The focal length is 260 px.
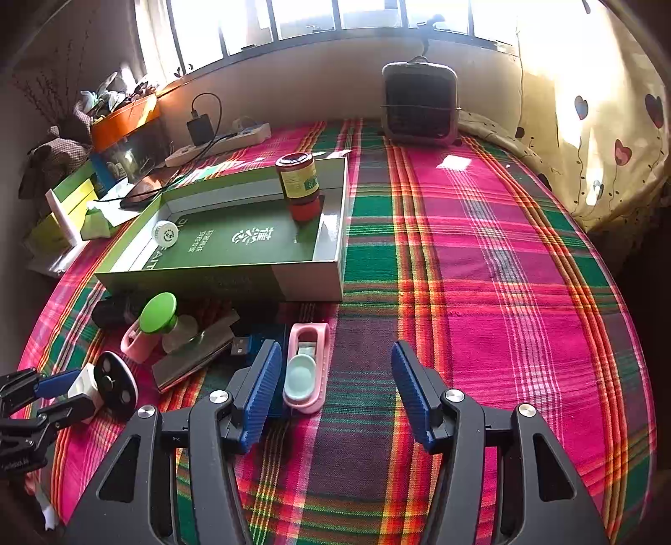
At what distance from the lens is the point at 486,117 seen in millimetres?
403

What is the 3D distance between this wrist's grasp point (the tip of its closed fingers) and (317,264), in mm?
48

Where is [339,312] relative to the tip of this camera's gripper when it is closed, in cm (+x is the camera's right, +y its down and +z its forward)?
(0.2, -1.7, 3.0)

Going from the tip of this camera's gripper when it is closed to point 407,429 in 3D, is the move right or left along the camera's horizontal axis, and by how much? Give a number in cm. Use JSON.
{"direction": "right", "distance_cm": 3.5}

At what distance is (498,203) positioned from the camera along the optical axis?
221 mm

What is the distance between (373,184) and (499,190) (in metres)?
0.148

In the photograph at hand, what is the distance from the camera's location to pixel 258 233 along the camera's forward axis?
224mm

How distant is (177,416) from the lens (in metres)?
0.066

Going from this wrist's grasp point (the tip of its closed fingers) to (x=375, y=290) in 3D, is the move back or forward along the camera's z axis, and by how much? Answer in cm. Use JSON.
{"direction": "forward", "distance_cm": 3.8}

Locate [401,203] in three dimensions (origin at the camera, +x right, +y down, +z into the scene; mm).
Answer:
(65, -74, 232)

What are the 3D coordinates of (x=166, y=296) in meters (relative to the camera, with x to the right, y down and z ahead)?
(-0.112, 0.010, 0.147)

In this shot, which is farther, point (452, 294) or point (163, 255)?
point (163, 255)

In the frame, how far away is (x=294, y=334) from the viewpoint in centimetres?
12.9

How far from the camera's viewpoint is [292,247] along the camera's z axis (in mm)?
204

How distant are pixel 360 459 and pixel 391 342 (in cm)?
6.7

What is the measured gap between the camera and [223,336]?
5.76 inches

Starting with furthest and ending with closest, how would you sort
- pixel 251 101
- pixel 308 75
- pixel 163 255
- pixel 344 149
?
pixel 251 101, pixel 308 75, pixel 344 149, pixel 163 255

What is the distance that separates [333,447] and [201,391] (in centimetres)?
8.5

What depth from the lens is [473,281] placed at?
0.525 ft

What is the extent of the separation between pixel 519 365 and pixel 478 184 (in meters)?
0.217

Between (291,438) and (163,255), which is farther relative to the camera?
(163,255)

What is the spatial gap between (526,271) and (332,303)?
0.493 ft

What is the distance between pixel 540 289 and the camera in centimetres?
14.6

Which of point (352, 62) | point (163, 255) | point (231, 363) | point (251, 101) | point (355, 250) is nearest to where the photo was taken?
point (231, 363)

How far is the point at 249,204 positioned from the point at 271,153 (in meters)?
0.171

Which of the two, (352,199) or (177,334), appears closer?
(177,334)

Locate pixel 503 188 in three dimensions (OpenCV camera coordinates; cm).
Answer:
(19.9, -10.9, 24.1)
